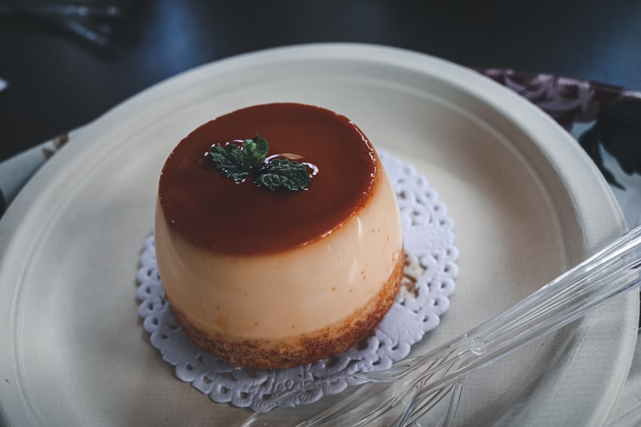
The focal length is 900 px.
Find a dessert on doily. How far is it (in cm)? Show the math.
Position in the image: (277, 235)
Endpoints: (266, 105), (289, 366)
Size in the image = sqrt((289 - 266)**2 + (366 - 105)**2) = 262 px
Actual size ~ 8.2 cm
Depth = focal length * actual size / size in the image = 900 * 8.2 / 262 = 28.2 cm
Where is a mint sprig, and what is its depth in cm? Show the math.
Position in the image: (259, 167)
Endpoints: (210, 152), (309, 181)
Size in the image = sqrt((309 - 210)**2 + (181 - 152)**2) = 103 px
Actual size ~ 3.2 cm
Depth = focal length * actual size / size in the image = 900 * 3.2 / 103 = 28.0 cm
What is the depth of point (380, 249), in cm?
29.0
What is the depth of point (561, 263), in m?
0.300
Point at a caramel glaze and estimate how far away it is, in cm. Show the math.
Position in the image: (262, 207)
Endpoints: (160, 205), (375, 157)
Size in the image = sqrt((375 - 160)**2 + (205 - 157)**2) = 220 px
Actual size ~ 6.9 cm
Depth = focal length * actual size / size in the image = 900 * 6.9 / 220 = 28.2 cm
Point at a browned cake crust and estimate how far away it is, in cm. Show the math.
Position in the image: (304, 342)
Endpoints: (204, 349), (388, 309)
Size in the image = sqrt((388 - 204)**2 + (349 - 309)**2) = 188 px
Actual size ~ 6.1 cm
Depth = focal length * actual size / size in the image = 900 * 6.1 / 188 = 29.2 cm
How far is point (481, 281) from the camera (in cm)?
31.4
